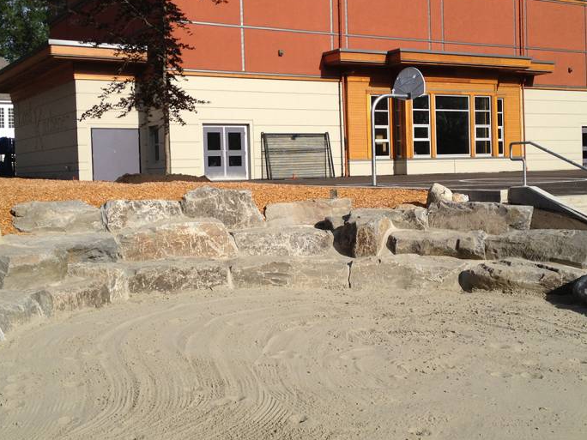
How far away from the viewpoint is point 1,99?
2218 inches

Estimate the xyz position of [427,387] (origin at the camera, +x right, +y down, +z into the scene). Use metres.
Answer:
(1.07, 1.33, 5.58)

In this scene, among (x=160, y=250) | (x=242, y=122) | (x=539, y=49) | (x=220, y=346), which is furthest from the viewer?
(x=539, y=49)

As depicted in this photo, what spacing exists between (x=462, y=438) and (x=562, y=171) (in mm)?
23894

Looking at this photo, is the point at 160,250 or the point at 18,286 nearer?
the point at 18,286

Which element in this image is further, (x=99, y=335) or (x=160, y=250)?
(x=160, y=250)

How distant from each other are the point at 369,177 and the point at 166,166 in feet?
22.7

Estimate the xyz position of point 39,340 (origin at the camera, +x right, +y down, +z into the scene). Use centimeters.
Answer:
(-233, 110, 645)

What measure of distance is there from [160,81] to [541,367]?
14706 mm

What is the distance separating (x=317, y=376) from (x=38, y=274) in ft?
11.2

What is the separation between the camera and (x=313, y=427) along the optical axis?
191 inches

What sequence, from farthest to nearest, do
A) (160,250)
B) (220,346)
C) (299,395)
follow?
(160,250)
(220,346)
(299,395)

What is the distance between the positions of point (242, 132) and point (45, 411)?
1790 centimetres

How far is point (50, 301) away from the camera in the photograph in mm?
7145

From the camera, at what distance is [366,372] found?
5.94m

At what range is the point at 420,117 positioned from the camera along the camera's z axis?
25.1 meters

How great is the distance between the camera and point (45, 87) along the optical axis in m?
23.0

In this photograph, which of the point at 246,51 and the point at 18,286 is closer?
the point at 18,286

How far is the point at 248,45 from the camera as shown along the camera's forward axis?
2238 cm

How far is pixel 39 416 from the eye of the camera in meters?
4.97

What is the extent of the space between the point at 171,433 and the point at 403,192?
26.0ft

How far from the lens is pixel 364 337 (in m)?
6.94

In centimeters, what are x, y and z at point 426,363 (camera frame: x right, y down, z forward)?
(118, 126, 617)
